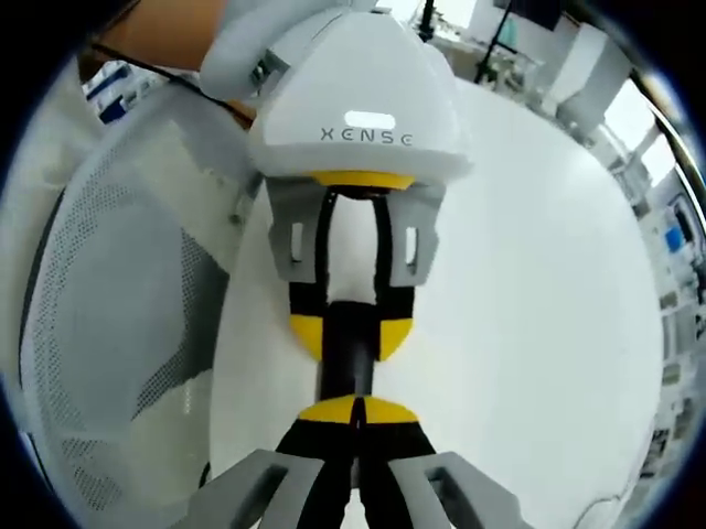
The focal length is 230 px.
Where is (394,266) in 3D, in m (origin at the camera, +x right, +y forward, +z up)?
(0.022, 0.126, 0.009)

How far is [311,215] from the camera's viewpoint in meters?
0.113

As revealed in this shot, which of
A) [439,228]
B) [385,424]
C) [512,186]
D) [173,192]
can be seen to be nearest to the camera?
[385,424]

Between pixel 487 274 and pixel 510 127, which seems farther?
pixel 510 127

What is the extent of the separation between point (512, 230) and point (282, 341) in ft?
0.888

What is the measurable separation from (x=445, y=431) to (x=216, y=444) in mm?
196

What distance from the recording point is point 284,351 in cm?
17.0

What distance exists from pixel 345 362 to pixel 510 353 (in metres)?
0.157

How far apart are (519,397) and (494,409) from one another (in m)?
0.033

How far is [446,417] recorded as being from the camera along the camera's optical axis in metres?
0.160

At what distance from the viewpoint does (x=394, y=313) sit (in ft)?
0.460

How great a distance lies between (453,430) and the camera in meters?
0.156

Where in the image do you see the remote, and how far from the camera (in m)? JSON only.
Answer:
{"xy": [351, 358], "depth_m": 0.160}

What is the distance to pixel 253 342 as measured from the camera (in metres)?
0.171

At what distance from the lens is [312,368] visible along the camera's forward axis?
168 millimetres

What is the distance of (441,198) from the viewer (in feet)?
0.359

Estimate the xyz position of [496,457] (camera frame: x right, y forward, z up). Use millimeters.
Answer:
(137, 145, -171)

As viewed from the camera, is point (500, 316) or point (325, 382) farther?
point (500, 316)
